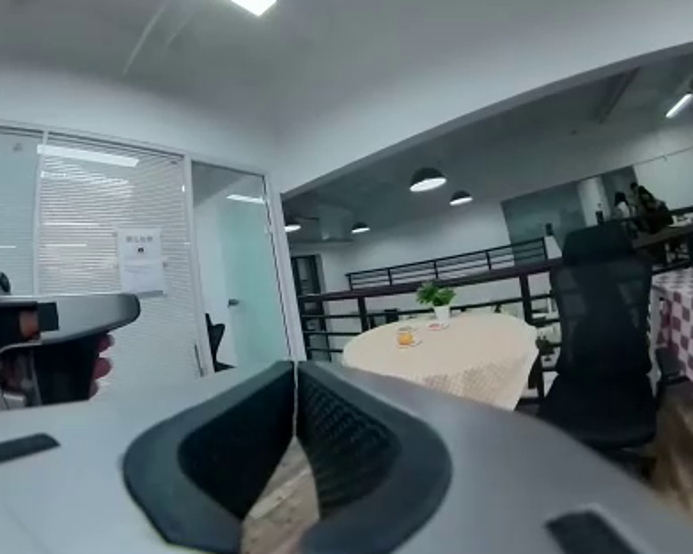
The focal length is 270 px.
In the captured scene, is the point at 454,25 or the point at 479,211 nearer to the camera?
the point at 454,25

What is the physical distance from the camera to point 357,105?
223.1 cm

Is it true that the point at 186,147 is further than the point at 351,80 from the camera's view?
No

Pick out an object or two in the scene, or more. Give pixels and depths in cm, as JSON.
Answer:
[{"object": "table", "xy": [451, 358], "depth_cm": 117.4}]

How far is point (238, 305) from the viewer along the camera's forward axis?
304.3cm

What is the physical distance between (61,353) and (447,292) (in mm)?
1890

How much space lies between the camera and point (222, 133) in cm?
222.6

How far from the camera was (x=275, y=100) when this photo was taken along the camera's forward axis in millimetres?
2780

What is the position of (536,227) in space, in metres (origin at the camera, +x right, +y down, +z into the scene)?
(4.933, -1.109, 6.346)

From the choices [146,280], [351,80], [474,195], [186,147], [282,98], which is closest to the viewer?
[146,280]

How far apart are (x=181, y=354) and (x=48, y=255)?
45.33 inches

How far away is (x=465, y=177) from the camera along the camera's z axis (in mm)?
6496

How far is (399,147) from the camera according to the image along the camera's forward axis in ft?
7.13

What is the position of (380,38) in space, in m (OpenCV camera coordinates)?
(0.422, -2.231, 1.973)

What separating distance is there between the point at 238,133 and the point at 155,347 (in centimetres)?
220.3

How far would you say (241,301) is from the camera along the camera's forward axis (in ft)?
9.85

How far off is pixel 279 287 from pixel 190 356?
1117 millimetres

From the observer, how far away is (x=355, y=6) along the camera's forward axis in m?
1.93
